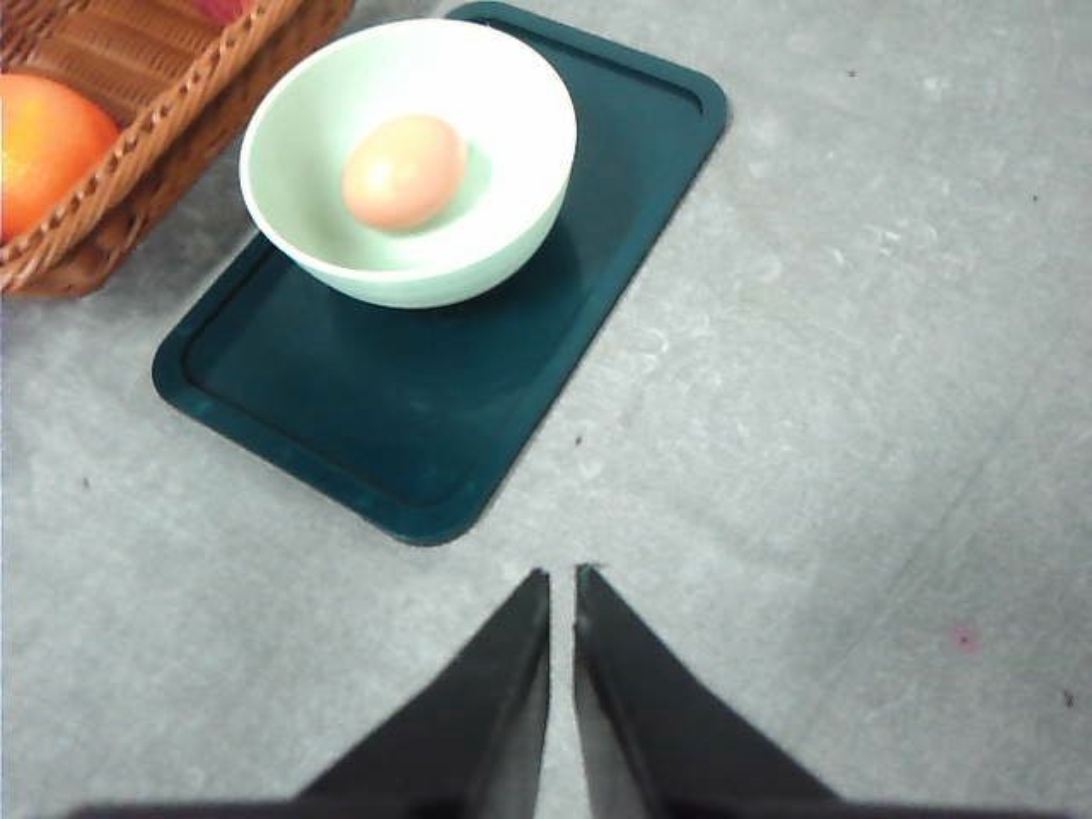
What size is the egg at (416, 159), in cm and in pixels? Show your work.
Actual size ≈ 5.7 cm
Edges: (357, 219), (450, 126)
Size in the image = √((450 - 357)² + (219 - 126)²) = 132 px
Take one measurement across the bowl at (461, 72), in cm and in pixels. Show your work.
Actual size ≈ 12.9 cm
Edges: (248, 125), (563, 193)
Size in the image = √((563 - 248)² + (193 - 125)²) = 322 px
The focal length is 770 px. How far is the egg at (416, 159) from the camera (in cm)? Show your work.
Distance = focal length · actual size / size in the image = 770 · 5.7 / 132 = 33.2 cm
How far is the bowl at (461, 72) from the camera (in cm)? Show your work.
Distance = focal length · actual size / size in the image = 770 · 12.9 / 322 = 30.8 cm
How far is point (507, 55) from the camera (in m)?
0.326
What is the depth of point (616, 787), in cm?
8.2
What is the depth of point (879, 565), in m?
0.289
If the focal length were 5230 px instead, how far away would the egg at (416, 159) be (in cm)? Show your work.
Distance = focal length · actual size / size in the image = 5230 · 5.7 / 132 = 225.8 cm
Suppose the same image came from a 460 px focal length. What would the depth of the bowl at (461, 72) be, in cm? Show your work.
Distance = focal length · actual size / size in the image = 460 · 12.9 / 322 = 18.4 cm
